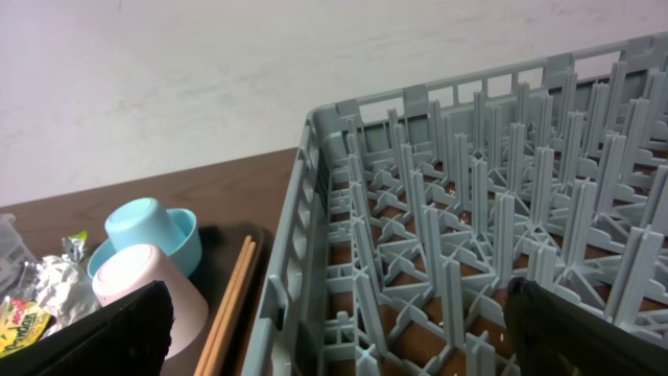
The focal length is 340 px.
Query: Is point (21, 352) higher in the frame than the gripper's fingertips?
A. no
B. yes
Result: A
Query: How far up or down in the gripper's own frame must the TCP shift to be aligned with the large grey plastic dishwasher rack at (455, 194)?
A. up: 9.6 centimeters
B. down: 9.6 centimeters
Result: B
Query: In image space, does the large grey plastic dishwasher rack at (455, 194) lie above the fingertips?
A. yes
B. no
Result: A
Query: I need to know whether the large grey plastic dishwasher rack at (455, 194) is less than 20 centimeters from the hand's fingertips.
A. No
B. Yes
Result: A
